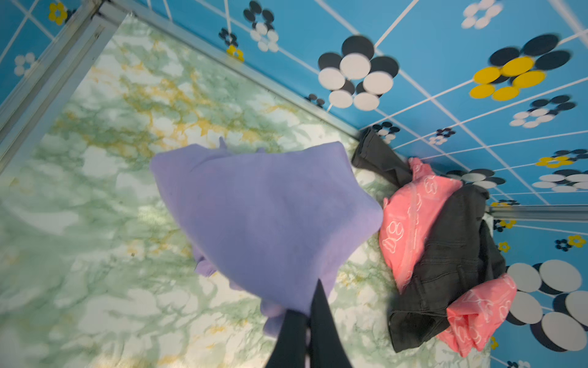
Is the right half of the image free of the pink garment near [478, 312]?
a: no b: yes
a
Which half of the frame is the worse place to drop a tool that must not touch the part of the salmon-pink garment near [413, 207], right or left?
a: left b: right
b
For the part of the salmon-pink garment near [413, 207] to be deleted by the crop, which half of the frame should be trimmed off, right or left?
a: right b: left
a
